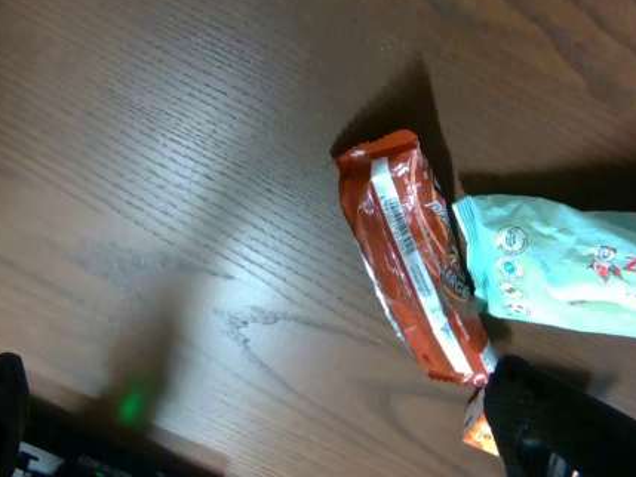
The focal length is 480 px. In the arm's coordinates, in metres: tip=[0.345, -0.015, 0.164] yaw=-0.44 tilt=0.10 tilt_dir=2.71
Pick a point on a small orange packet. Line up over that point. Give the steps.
Small orange packet: at (390, 193)
Spot straight below the gripper: (288, 127)
Gap right in the image ≈ 0.052 m
Gap up in the image ≈ -0.021 m
Image right, in the arm's axes = (cos(yaw), sin(yaw)) = (cos(-0.44), sin(-0.44)) = (0.905, -0.426)
Image up, in the arm's axes = (-sin(yaw), cos(yaw)) = (0.426, 0.905)
Move = gap right · image right + gap up · image up = 0.052 · (0.905, -0.426) + (-0.021) · (0.426, 0.905) = (0.038, -0.041) m
Goal = tip + move = (0.345, -0.015) + (0.038, -0.041) = (0.383, -0.056) m
Distance to move = √(0.038² + (-0.041)²) = 0.056 m
Lined up already (within 0.02 m)? 0.056 ≥ 0.02, so no
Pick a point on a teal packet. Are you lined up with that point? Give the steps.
Teal packet: at (595, 271)
Spot straight below the gripper: (288, 127)
Gap right in the image ≈ 0.144 m
Gap up in the image ≈ -0.047 m
Image right, in the arm's axes = (cos(yaw), sin(yaw)) = (cos(-0.44), sin(-0.44)) = (0.905, -0.426)
Image up, in the arm's axes = (-sin(yaw), cos(yaw)) = (0.426, 0.905)
Move = gap right · image right + gap up · image up = 0.144 · (0.905, -0.426) + (-0.047) · (0.426, 0.905) = (0.110, -0.104) m
Goal = tip + move = (0.345, -0.015) + (0.110, -0.104) = (0.455, -0.119) m
Distance to move = √(0.110² + (-0.104)²) = 0.151 m
Lined up (within 0.02 m)? 0.151 ≥ 0.02, so no
